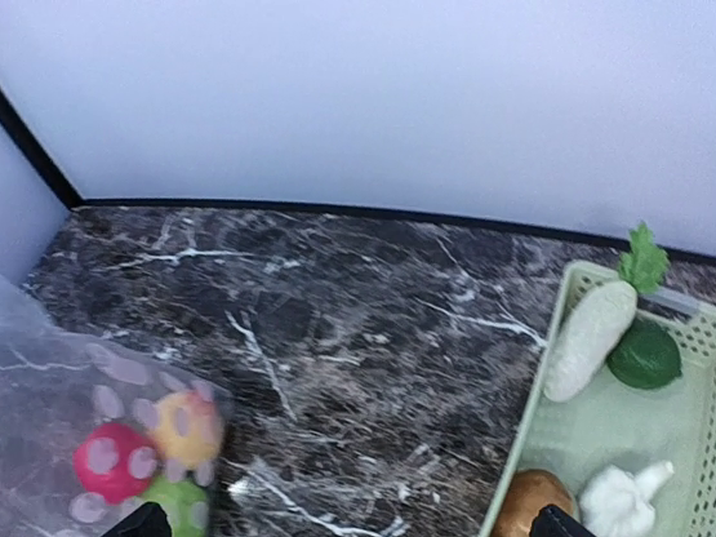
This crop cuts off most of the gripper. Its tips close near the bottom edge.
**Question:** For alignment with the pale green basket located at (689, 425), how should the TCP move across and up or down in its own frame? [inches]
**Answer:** Right: 13.6in, down: 6.6in.

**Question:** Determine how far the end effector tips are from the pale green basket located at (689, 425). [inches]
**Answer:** 17.2in.

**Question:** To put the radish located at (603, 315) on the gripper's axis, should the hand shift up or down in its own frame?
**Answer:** Down.

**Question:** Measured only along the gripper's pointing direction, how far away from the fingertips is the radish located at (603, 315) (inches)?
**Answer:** 9.9in.

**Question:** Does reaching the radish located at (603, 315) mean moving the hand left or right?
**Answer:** Right.

